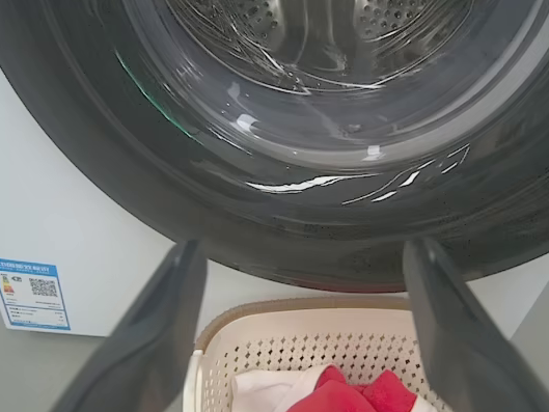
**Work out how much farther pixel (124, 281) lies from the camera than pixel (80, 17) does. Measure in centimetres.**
19

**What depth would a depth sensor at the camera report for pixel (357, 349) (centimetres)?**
55

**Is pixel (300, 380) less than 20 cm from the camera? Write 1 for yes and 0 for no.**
0

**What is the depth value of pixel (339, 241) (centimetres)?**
42

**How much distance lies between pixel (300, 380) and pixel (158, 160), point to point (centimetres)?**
28

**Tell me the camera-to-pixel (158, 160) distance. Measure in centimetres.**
40

